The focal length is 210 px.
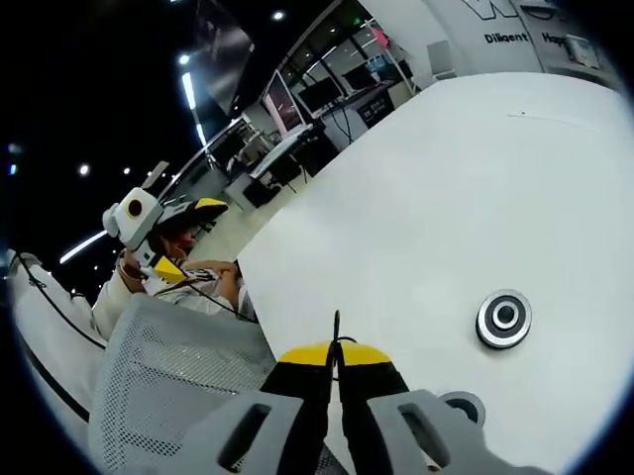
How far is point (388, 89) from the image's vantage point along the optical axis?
1756mm

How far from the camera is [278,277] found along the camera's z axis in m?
0.326

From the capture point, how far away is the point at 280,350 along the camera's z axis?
0.713 ft

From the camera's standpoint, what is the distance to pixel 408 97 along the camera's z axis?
1.890m

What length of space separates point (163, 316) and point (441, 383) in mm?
296

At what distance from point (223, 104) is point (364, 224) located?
3.097 ft

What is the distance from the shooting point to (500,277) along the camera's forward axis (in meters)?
0.126

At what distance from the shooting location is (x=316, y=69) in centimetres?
326.8

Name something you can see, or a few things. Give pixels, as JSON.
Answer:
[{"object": "ring", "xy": [337, 327]}]

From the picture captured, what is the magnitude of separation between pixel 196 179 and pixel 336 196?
5.541 meters

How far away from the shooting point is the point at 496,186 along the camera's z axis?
17.9 cm

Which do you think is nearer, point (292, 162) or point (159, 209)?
point (159, 209)

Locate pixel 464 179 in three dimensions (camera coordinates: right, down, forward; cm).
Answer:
(18.0, -8.3, 22.2)

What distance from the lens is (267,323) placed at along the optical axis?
0.870ft

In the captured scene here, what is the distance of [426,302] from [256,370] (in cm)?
20.3

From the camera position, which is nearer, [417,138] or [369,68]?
[417,138]

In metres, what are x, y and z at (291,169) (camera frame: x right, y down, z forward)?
(-0.616, -1.329, 3.612)

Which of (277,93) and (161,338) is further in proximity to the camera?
(277,93)
